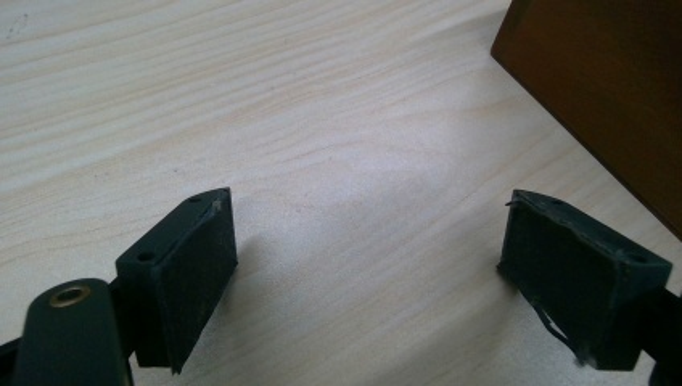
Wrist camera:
Q: Report the depth value at the box seen at 603,89.
A: 10.5 cm.
Q: Say which is more distant from the camera: the spot at 200,119 or the spot at 201,338.
A: The spot at 200,119.
Q: which of the spot at 288,222 and the spot at 176,57 does the camera see from farther away
A: The spot at 176,57.
Q: distance camera the spot at 161,356
A: 6.2 cm.
Q: Please verify whether the lens is less than 4.4 cm from the spot at 166,206.
A: Nope.
Q: please estimate depth for the spot at 277,333
A: 8.9 cm.
Q: The box seen at 603,89 to the spot at 166,206, how far?
A: 14.0 cm.
